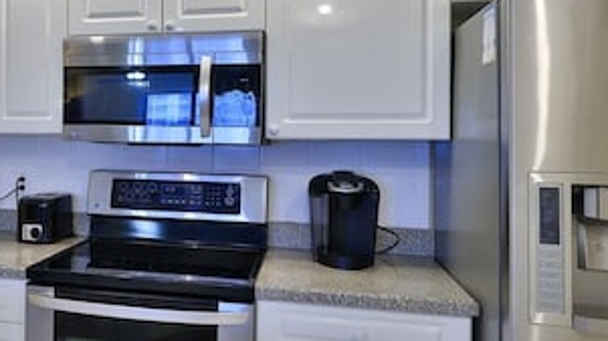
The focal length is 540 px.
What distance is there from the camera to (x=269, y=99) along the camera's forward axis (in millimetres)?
2052

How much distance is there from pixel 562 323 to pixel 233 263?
41.2 inches

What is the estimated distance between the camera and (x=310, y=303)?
1770 millimetres

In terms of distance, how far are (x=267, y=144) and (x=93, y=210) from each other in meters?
0.82

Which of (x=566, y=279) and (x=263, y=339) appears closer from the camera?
(x=566, y=279)

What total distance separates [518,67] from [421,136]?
581 millimetres

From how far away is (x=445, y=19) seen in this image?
202 centimetres

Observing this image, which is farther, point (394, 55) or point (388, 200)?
point (388, 200)

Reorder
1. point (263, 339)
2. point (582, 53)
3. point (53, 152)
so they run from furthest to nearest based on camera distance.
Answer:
point (53, 152)
point (263, 339)
point (582, 53)

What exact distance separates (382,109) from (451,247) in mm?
538

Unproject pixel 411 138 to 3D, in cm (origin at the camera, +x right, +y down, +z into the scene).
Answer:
(35, -12, 205)

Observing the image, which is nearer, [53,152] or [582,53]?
[582,53]

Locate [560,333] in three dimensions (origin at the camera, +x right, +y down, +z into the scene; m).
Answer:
(0.58, 0.38, 1.51)

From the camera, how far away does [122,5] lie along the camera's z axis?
201cm

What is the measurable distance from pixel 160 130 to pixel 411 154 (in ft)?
3.39

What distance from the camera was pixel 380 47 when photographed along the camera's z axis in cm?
203

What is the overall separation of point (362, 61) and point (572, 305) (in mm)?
975

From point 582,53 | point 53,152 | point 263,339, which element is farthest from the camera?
point 53,152

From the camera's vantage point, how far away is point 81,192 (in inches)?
93.7

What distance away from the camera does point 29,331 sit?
174 cm

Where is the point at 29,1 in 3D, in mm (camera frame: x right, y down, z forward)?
(-1131, -705, 2015)

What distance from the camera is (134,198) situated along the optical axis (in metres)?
2.28

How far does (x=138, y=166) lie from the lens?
237 cm
